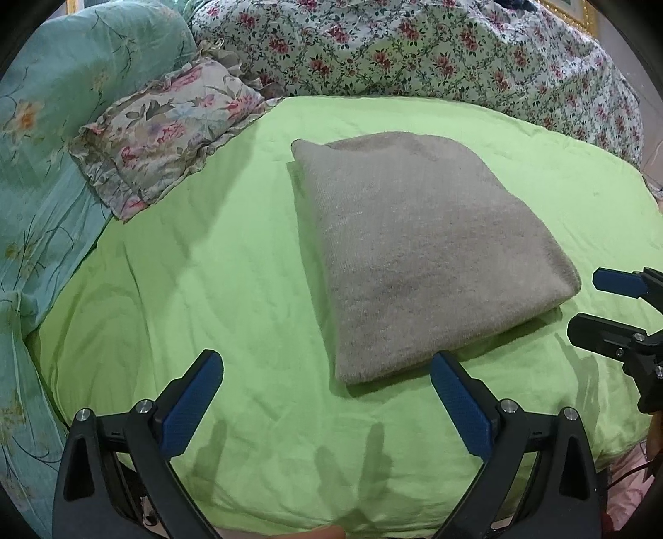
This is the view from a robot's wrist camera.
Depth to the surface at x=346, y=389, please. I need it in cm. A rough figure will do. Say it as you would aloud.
Seventeen centimetres
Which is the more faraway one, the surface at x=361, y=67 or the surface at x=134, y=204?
The surface at x=361, y=67
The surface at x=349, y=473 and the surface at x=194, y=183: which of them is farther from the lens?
The surface at x=194, y=183
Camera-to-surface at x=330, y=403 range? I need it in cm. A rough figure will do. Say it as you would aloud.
Seventeen centimetres
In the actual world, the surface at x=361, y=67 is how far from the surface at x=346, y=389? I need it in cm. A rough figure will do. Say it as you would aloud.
Fifty-eight centimetres
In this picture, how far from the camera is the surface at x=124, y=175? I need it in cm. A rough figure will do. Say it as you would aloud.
Thirty-two centimetres
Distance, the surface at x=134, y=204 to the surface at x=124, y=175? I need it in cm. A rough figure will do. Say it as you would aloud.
Six centimetres
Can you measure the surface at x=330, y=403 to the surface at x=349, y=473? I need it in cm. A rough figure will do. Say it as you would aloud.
Five centimetres
